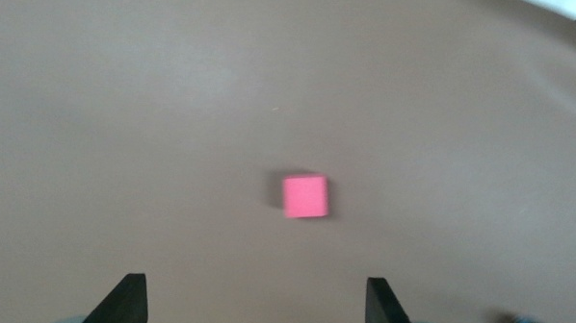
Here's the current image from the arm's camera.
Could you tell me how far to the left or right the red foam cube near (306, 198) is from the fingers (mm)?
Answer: right by 49 mm
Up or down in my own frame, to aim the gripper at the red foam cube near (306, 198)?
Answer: down
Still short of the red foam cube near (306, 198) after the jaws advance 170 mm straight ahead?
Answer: yes
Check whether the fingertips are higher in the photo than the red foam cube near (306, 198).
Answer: no
